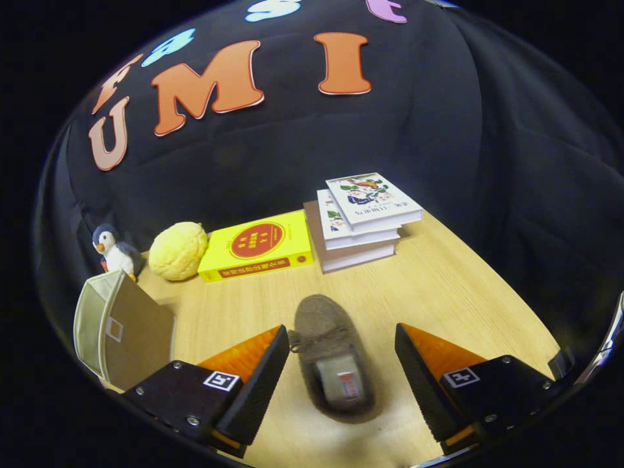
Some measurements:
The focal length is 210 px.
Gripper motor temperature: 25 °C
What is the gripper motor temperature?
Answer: 25 °C
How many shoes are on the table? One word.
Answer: One
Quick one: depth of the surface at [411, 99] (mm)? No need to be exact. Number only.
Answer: 501
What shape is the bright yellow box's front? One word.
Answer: Rectangular
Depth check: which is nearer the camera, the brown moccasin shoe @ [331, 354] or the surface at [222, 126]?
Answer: brown moccasin shoe @ [331, 354]
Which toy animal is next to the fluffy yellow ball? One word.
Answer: Penguin
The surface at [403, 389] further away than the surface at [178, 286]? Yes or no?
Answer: no
